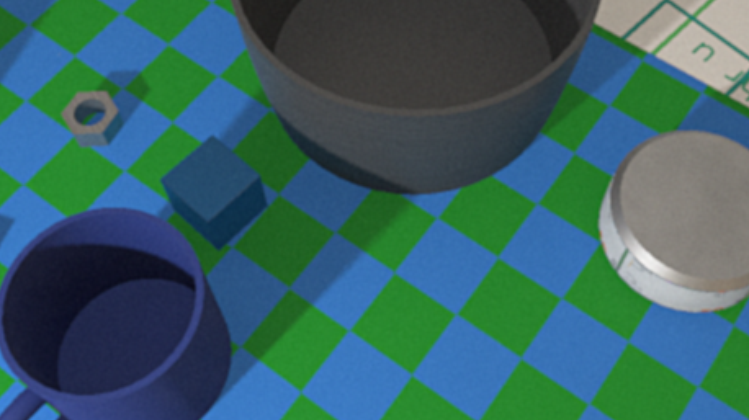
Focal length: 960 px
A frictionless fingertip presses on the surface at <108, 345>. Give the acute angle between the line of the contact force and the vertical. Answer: 0°
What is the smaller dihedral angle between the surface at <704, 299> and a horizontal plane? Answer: 90°
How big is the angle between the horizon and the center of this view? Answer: 64°
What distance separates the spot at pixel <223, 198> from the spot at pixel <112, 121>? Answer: 8.9 centimetres
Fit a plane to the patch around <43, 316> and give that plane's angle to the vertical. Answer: 0°
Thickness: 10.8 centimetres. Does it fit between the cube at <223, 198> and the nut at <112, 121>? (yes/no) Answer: No
